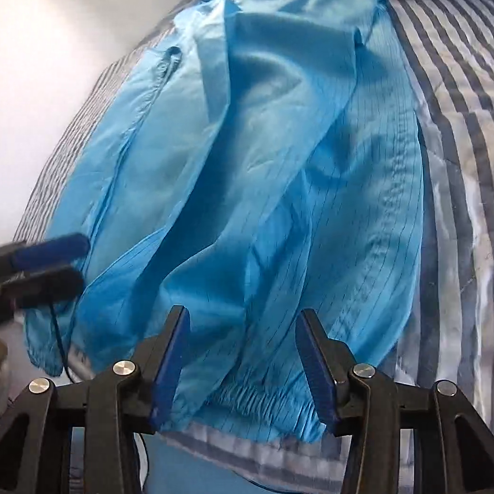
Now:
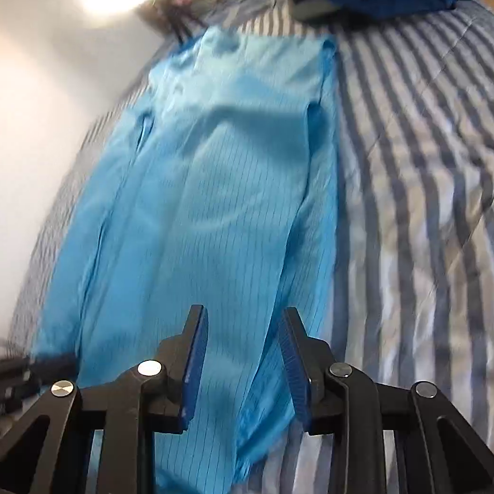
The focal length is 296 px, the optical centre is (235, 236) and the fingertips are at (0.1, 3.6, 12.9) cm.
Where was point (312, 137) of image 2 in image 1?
[370, 70]
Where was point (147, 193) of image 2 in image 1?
[177, 118]
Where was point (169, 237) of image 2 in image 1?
[196, 165]
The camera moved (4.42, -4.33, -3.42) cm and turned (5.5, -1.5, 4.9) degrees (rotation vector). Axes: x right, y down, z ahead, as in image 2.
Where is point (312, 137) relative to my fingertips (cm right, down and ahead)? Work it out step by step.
Match in image 1: (370, 70)
Lens distortion: too large to triangulate
Estimated depth ≈ 23.7 cm
Right of the camera ≈ 6.6 cm
Down from the camera ≈ -8.5 cm
From the fingertips = (right, down, depth) - fingertips = (6.6, -8.5, 23.7) - (0.1, 3.6, 12.9) = (6.5, -12.1, 10.8) cm
Between the fingers? no
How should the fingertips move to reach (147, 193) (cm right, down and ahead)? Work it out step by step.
Match in image 1: (177, 118)
Lens distortion: too large to triangulate
Estimated depth ≈ 33.7 cm
Right of the camera ≈ -10.5 cm
Down from the camera ≈ -5.1 cm
From the fingertips = (right, down, depth) - fingertips = (-10.5, -5.1, 33.7) - (0.1, 3.6, 12.9) = (-10.6, -8.7, 20.8) cm
Between the fingers? no
